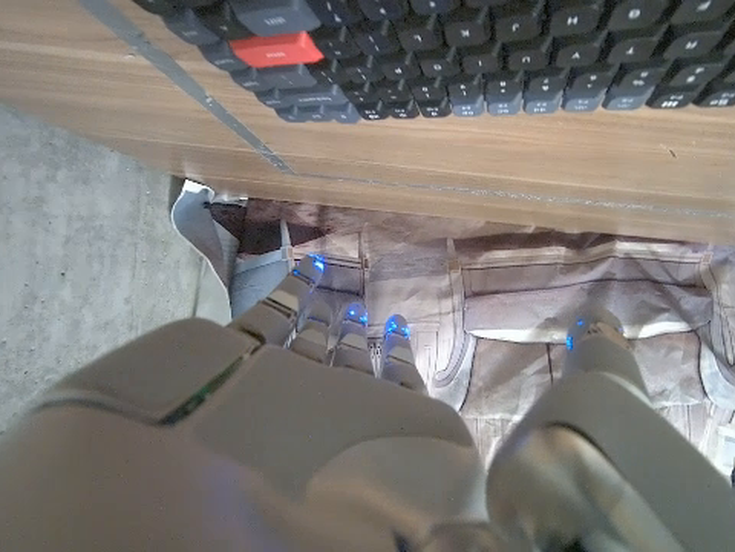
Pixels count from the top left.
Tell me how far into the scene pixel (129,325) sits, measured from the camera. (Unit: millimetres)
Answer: roughly 555 millimetres
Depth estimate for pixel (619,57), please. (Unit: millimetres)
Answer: roughly 130 millimetres
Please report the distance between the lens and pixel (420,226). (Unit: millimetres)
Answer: roughly 712 millimetres
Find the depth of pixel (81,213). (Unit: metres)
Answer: roughly 0.457 metres
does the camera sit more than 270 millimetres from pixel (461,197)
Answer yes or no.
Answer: yes
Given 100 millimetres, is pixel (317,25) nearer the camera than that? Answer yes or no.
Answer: no
